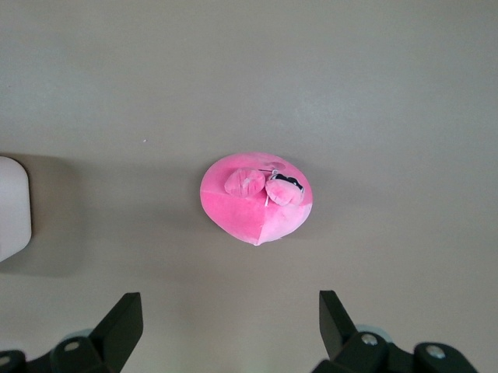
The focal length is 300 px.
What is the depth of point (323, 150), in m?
0.561
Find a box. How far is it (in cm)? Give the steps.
Pixel: (12, 207)
Edges: (16, 161), (16, 253)
Apparent size = 253 - 161 = 92 px
Physical size: about 17.7 cm
Distance from the camera = focal length * physical size / apparent size = 300 * 17.7 / 92 = 57.7 cm
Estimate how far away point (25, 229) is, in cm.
58.2
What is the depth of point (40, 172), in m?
0.596
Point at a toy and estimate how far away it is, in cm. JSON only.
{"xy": [257, 202], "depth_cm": 42.5}
